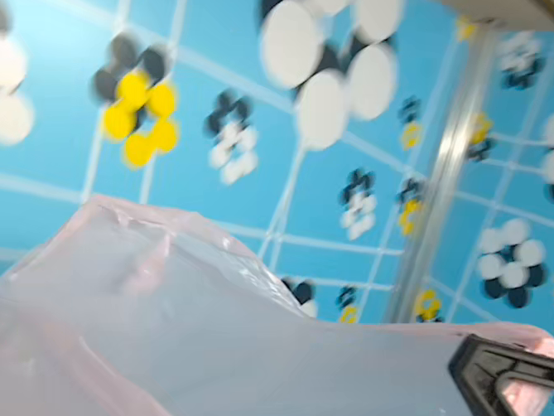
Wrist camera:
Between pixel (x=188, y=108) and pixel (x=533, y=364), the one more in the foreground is pixel (x=533, y=364).
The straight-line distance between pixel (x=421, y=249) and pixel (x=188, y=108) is 48.8cm.
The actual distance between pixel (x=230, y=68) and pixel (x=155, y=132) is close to 11.3cm.
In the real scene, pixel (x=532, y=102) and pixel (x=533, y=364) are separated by 73.5cm, point to point.
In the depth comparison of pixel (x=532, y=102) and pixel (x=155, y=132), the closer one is pixel (x=155, y=132).
